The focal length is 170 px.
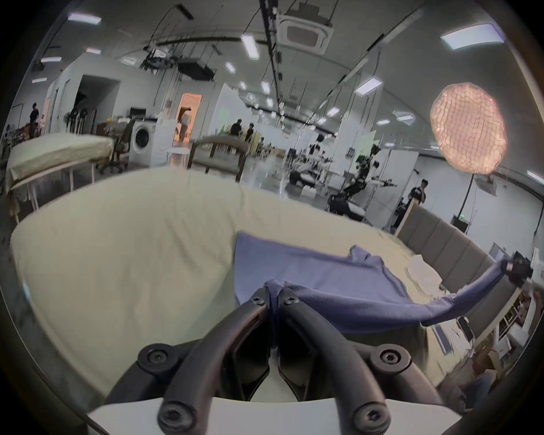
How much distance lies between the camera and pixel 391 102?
186.72 inches

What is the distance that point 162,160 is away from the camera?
7.896ft

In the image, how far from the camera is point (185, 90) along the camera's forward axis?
5.328 m

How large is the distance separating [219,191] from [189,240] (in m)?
0.463

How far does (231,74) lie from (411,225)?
27.297 ft

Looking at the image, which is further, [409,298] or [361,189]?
[361,189]

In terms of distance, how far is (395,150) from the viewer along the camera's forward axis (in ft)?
8.963

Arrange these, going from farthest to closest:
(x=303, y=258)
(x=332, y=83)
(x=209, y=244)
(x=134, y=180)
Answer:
1. (x=332, y=83)
2. (x=134, y=180)
3. (x=303, y=258)
4. (x=209, y=244)

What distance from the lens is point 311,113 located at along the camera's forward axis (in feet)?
22.608

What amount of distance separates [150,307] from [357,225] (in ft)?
3.948

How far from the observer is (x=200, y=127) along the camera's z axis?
604.6cm

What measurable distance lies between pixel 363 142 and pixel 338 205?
2.582 meters

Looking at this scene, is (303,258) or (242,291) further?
(303,258)

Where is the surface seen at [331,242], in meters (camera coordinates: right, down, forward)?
(0.263, 0.113, 0.697)

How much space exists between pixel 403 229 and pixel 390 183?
1.718 m

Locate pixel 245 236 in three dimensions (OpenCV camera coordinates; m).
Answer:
(-0.086, 0.061, 0.532)

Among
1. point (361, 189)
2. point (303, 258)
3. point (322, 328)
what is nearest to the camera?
point (322, 328)

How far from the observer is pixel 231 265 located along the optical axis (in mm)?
392

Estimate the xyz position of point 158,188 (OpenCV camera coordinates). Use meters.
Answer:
(-0.524, -0.136, 0.642)

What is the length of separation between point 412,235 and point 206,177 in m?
1.622

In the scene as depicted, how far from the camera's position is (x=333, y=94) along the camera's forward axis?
5.707m

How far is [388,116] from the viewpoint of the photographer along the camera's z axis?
5457 millimetres

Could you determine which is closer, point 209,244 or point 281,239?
point 209,244
